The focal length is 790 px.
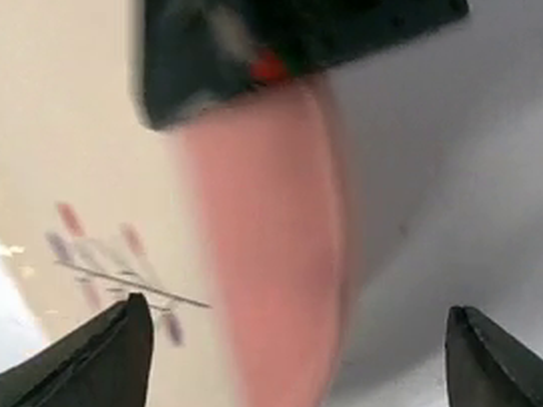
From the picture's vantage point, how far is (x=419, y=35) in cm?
17.2

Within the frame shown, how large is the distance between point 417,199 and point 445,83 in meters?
0.049

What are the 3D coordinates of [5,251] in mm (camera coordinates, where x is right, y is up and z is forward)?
(-115, -21, 349)

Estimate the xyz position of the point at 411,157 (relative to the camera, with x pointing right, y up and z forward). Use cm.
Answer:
(5.8, 1.9, 32.0)

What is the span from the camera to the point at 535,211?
31.2cm

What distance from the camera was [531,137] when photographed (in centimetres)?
31.1

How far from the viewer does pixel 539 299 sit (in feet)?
1.023

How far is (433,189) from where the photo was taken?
1.046 ft

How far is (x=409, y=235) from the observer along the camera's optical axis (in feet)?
1.052

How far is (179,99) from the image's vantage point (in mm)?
202

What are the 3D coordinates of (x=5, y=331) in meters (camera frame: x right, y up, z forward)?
(-0.117, -0.057, 0.353)

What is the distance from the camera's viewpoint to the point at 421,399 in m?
0.321

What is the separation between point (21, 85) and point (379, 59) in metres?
0.145

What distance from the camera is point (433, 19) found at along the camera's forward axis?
173mm

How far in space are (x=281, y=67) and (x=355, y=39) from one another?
1.6 centimetres
